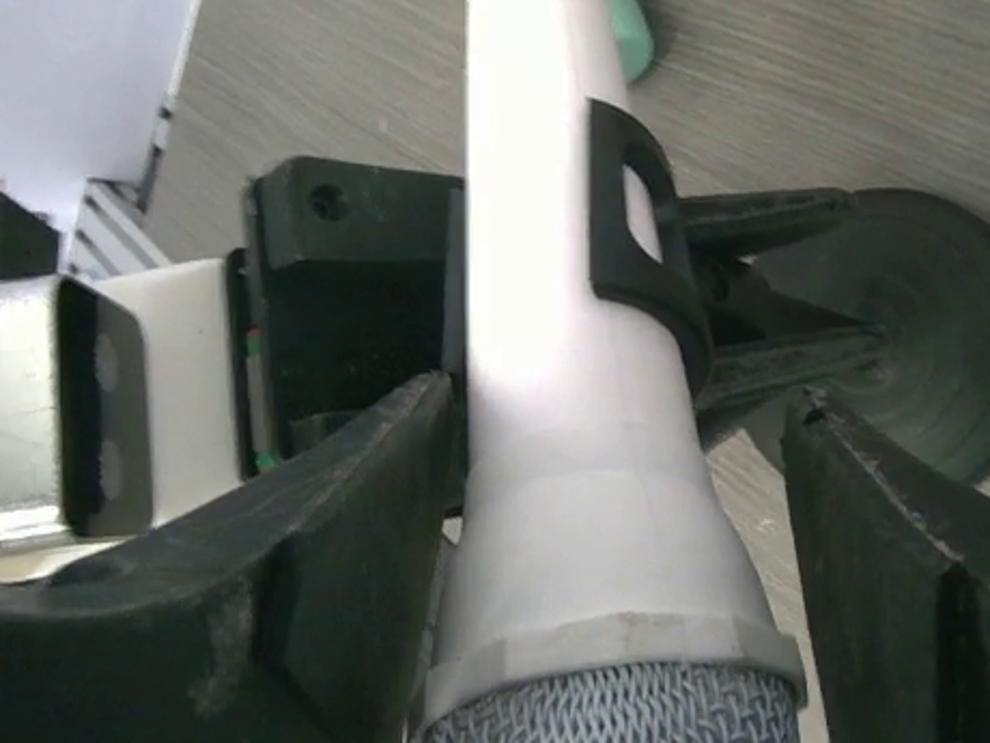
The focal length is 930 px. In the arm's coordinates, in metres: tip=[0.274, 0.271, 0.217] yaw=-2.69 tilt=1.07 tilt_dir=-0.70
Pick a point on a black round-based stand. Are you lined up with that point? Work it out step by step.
Black round-based stand: at (909, 268)
Where the gripper would land, going straight down: (615, 401)
Offset right in the image ≈ -0.019 m, after correcting for the viewing angle (in raw pixels, the point is right of the landing spot)
Offset up in the image ≈ 0.035 m
Image right, in the arm's axes = (cos(yaw), sin(yaw)) = (cos(-2.69), sin(-2.69)) = (-0.900, -0.436)
Image up, in the arm's axes = (-sin(yaw), cos(yaw)) = (0.436, -0.900)
Move = offset right × image right + offset up × image up = -0.019 × (-0.900, -0.436) + 0.035 × (0.436, -0.900) = (0.032, -0.023) m
New position = tip + move = (0.274, 0.271) + (0.032, -0.023) = (0.306, 0.248) m
Length of the move = √(0.032² + (-0.023)²) = 0.039 m
Lined up (within 0.02 m)? 0.039 ≥ 0.02, so no
